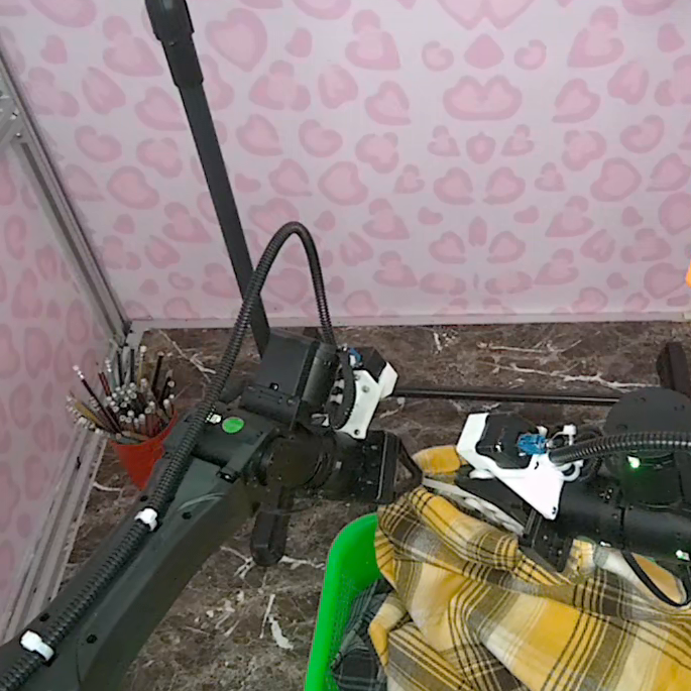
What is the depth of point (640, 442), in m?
0.46
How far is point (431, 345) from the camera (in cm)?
121.4
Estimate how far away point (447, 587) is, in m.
0.78
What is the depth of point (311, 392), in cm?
62.6
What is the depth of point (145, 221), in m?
1.12
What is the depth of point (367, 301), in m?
1.26
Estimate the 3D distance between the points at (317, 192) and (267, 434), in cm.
63.3
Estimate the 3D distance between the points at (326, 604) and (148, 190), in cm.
65.2
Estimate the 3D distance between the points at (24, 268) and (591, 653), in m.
0.88
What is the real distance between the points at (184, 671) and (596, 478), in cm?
59.8
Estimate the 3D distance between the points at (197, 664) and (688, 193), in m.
0.92
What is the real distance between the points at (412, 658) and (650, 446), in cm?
41.7
